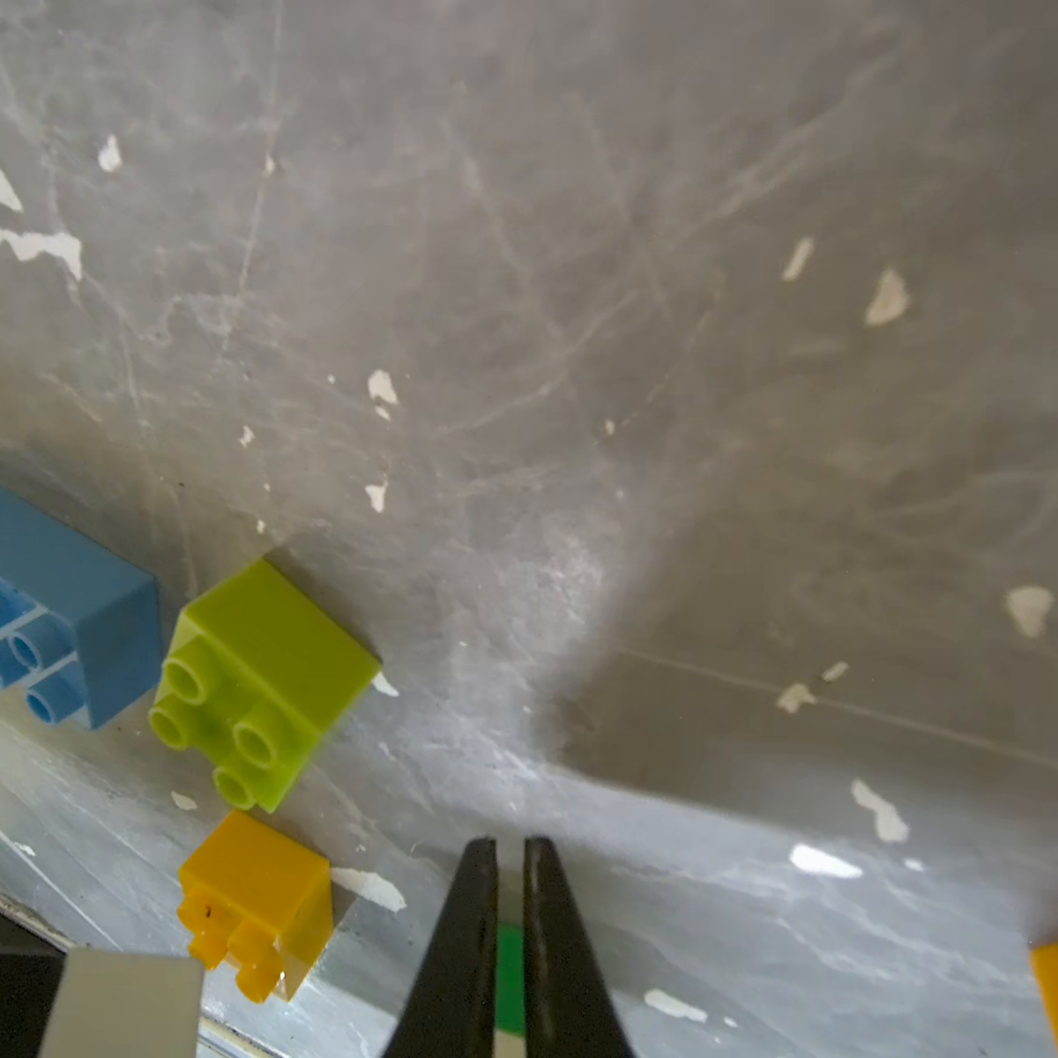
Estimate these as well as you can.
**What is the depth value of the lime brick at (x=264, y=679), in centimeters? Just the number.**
10

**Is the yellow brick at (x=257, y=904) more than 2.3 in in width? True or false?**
False.

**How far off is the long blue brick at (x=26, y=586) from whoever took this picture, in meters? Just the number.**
0.13

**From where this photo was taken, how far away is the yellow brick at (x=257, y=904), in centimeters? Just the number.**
15

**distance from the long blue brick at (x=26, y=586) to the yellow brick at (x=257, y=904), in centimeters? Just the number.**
9

